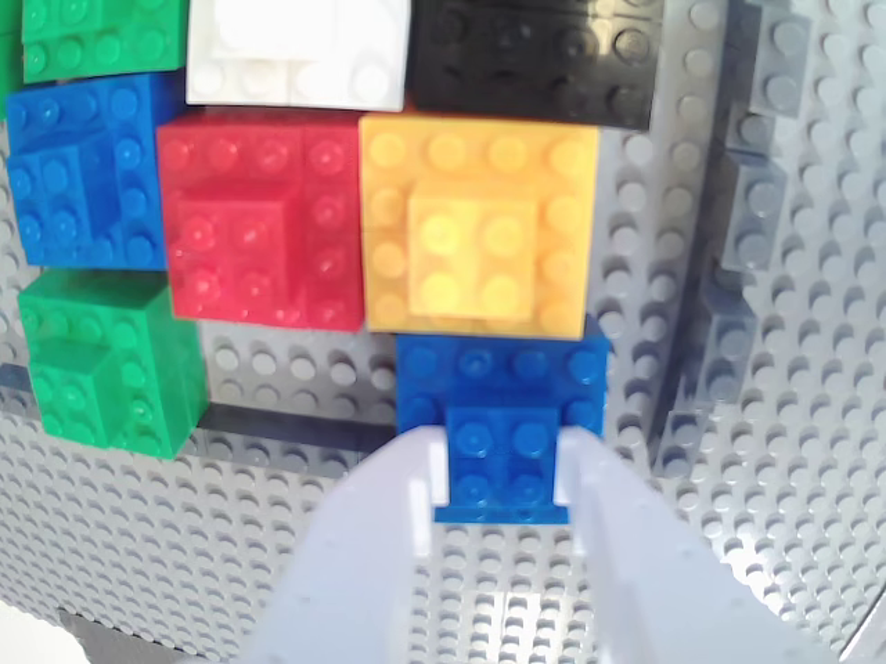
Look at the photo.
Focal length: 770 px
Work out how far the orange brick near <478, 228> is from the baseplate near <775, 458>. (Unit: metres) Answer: 0.091 metres
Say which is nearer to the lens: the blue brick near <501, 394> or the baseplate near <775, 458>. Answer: The blue brick
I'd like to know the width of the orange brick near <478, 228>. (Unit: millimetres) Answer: 32 millimetres
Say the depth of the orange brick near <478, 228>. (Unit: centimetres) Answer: 9.7 centimetres
